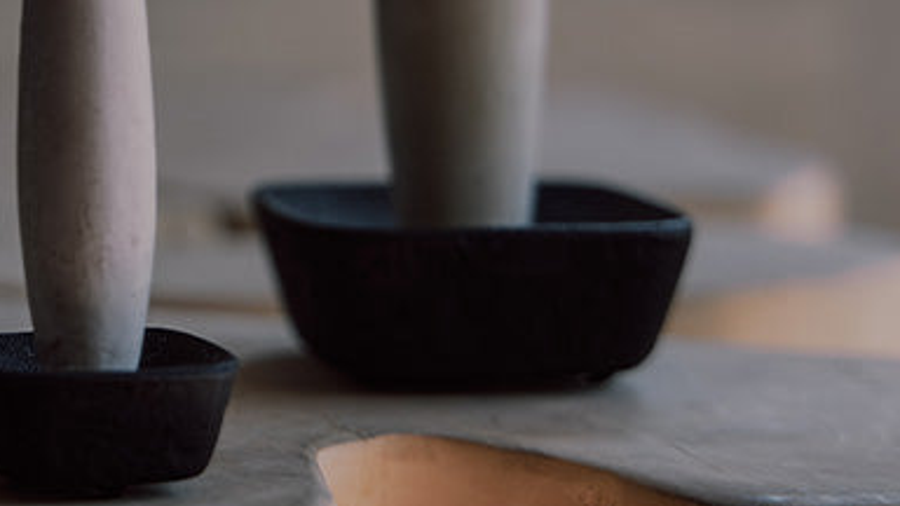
- Need depth of the dark ceramic bowl at (x=474, y=284) from the camera. (in meters) Format: JSON
- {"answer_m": 0.659}
- camera to the short candle at (x=83, y=90) distance pls
(in meters) Format: JSON
- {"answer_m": 0.587}
